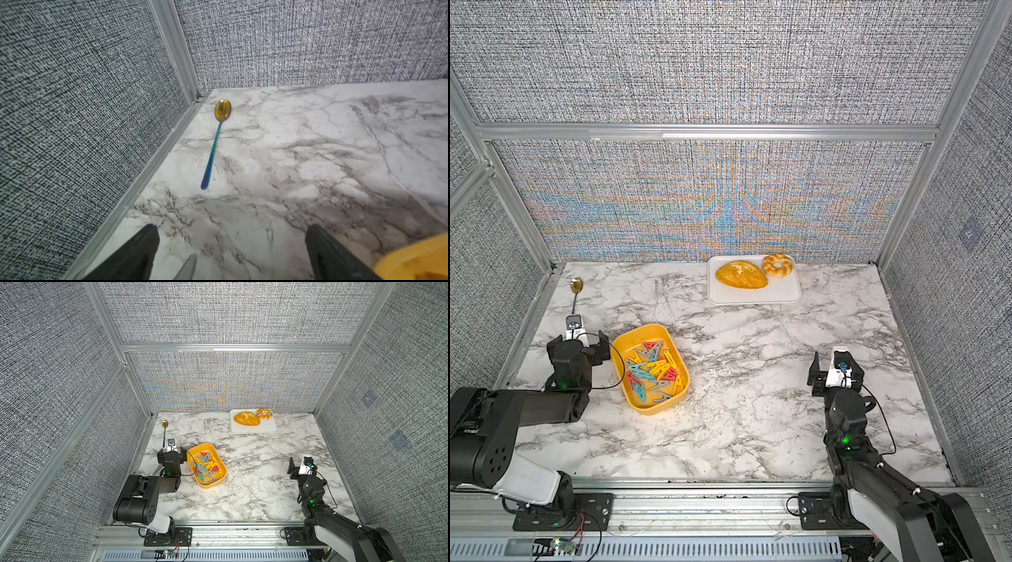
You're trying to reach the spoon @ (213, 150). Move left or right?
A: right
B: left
B: left
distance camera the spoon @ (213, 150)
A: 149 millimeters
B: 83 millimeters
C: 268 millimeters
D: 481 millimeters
C: 268 millimeters
